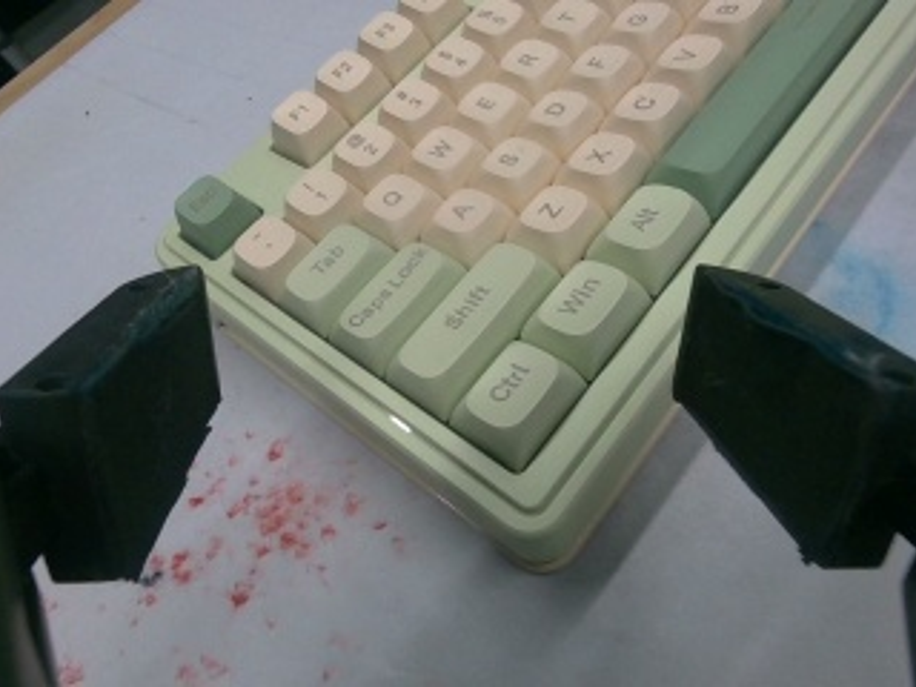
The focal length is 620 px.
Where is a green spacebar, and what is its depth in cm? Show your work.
Pixel: (708, 164)
Edges: (737, 69), (794, 113)
Size in pixels = sqrt((794 - 737)^2 + (113 - 69)^2) = 72 px
Real size: about 1.7 cm
Distance = focal length * real size / size in pixels = 620 * 1.7 / 72 = 14.6 cm
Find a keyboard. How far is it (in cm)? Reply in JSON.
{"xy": [530, 153], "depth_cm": 15.0}
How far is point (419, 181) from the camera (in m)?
0.159
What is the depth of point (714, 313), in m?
0.091
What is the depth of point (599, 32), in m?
0.171
